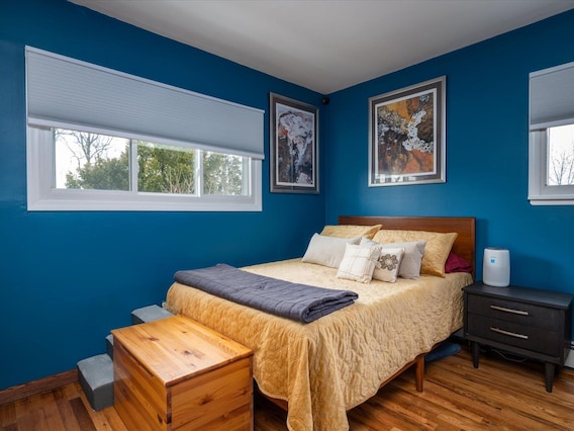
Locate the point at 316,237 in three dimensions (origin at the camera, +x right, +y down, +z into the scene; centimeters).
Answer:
(31, 22, 324)

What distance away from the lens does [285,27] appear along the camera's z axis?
2.60 m

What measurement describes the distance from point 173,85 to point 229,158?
0.84 meters

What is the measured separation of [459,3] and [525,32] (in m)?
0.78

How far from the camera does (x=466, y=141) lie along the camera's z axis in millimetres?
2931

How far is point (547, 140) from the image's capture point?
8.22ft

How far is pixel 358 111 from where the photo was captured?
380cm

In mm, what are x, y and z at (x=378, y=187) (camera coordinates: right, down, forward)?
(1045, -316, 3599)

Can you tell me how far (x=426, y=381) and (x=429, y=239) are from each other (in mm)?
1151

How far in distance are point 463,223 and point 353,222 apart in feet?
4.03

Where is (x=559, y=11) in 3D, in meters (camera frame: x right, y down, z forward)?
(2.07, -1.55, 2.38)

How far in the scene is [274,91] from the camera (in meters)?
3.57

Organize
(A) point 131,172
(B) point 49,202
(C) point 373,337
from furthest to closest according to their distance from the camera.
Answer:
1. (A) point 131,172
2. (B) point 49,202
3. (C) point 373,337

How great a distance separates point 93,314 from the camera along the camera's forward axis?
93.5 inches

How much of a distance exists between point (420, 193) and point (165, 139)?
251cm

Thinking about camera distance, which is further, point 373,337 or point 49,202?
point 49,202

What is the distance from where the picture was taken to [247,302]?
181 cm

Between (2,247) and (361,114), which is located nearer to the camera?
(2,247)

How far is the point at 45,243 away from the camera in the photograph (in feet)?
7.16

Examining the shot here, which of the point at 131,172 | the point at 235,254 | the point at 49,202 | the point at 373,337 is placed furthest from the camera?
the point at 235,254

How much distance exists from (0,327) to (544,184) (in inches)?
158

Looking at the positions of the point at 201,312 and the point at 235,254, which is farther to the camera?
the point at 235,254

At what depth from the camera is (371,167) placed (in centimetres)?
364
